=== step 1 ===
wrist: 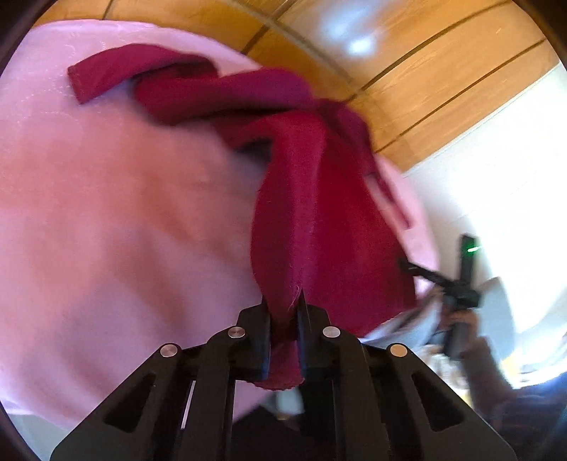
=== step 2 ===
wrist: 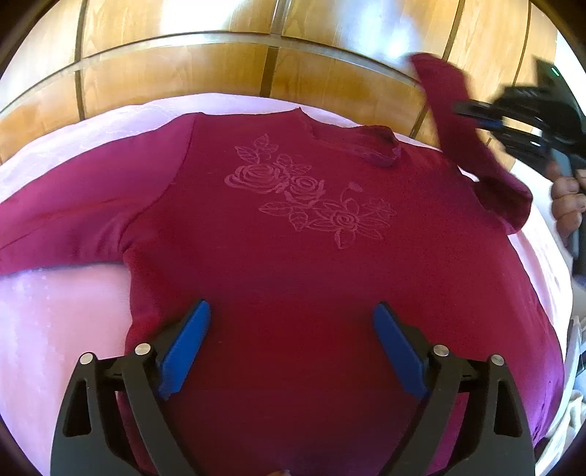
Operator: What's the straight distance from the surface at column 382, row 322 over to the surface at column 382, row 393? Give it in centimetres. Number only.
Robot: 4.0
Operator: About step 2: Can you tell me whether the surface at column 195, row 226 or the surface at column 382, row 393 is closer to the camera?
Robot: surface at column 382, row 393
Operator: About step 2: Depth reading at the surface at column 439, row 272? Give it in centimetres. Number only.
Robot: 15.0
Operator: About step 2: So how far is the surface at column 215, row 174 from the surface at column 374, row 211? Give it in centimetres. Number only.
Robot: 12.8
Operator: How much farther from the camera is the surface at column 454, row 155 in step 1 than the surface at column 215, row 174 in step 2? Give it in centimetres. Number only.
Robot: 69.3
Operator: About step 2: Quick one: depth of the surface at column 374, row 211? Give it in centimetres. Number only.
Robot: 17.2
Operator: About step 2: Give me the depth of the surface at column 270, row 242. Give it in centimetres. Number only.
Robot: 13.5
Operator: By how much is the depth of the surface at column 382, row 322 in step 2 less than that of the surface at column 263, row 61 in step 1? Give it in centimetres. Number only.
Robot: 34.2
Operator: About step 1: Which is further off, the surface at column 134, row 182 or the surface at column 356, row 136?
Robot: surface at column 356, row 136
